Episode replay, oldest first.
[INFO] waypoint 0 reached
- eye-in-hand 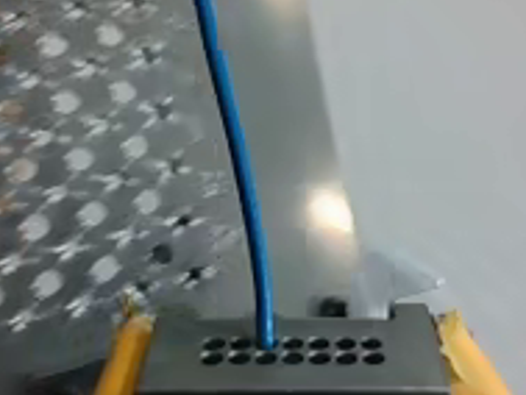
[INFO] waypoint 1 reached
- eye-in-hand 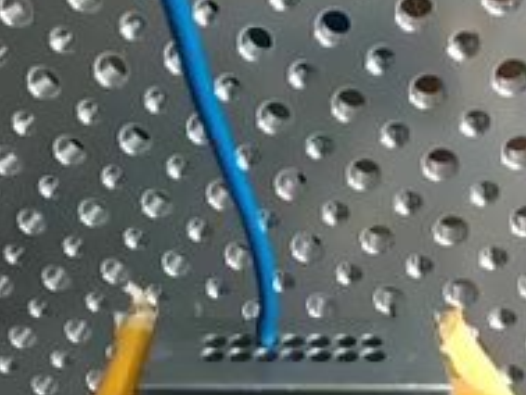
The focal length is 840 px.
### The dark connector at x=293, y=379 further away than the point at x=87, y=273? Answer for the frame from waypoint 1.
no

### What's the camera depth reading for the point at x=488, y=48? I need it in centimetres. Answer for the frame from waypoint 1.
about 20.2 centimeters

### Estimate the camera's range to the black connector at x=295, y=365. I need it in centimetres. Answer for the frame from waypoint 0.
about 10.9 centimeters

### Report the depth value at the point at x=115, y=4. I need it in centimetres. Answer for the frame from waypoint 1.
about 21.4 centimeters

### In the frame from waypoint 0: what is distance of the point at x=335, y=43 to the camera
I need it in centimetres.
about 32.4 centimeters

